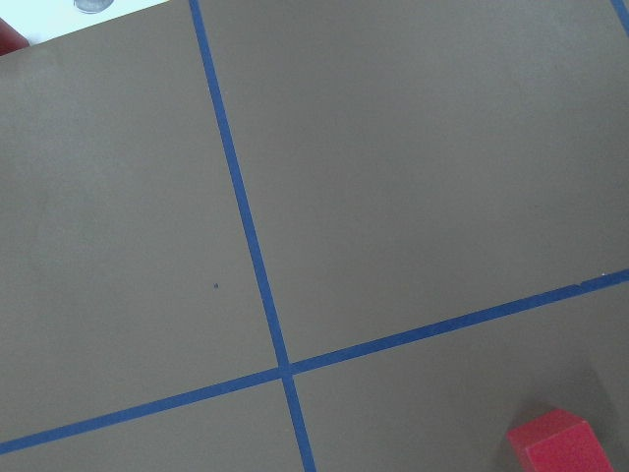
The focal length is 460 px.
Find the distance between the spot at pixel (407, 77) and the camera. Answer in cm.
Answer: The camera is 44.8 centimeters from the spot at pixel (407, 77).
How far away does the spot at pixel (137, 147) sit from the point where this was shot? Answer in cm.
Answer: I'd say 46.3 centimeters.
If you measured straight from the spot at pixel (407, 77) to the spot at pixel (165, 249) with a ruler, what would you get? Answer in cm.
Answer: About 29.0 centimeters.
